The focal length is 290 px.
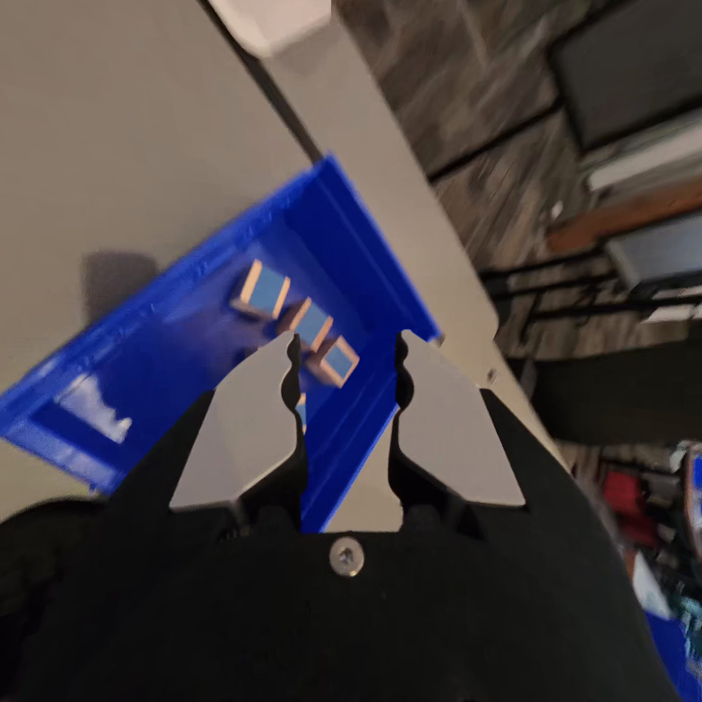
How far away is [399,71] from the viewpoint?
1.48 metres

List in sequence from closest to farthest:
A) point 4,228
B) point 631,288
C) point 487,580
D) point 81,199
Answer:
point 487,580 → point 4,228 → point 81,199 → point 631,288

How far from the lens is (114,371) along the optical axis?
0.24 meters

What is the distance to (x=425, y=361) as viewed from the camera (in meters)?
0.11

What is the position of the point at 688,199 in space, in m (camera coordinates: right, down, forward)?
(2.201, -0.989, 1.922)

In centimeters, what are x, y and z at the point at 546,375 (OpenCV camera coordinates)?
(67.9, 8.6, 102.2)

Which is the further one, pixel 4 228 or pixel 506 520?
pixel 4 228

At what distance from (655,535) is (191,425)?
5409mm

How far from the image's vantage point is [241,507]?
0.207 ft

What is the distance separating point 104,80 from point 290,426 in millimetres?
341

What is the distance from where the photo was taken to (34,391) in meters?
0.15

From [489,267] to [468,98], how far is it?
105.7 cm

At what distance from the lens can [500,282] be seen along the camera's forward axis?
193.3cm

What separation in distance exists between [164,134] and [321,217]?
0.502ft

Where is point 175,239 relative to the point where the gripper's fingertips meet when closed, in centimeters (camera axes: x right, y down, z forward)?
(-15.9, -9.5, 12.3)

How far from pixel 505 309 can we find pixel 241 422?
2173 millimetres

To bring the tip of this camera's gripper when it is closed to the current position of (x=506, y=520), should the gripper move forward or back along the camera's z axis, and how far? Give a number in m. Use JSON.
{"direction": "back", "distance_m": 0.086}

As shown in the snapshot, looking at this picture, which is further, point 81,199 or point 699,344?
point 699,344

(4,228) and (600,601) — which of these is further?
(4,228)

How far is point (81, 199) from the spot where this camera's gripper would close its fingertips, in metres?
0.25

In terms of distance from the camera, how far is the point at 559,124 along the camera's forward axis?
9.298 ft

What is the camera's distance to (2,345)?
0.674 feet

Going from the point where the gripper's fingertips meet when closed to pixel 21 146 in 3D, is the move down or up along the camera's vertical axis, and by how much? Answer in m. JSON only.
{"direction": "up", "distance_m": 0.141}

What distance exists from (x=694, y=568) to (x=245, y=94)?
597.9 centimetres

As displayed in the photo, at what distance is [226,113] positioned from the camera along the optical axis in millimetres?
295

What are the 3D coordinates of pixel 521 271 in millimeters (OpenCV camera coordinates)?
(455, -213, 787)

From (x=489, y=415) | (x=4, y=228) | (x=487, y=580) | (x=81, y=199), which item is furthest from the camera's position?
(x=81, y=199)
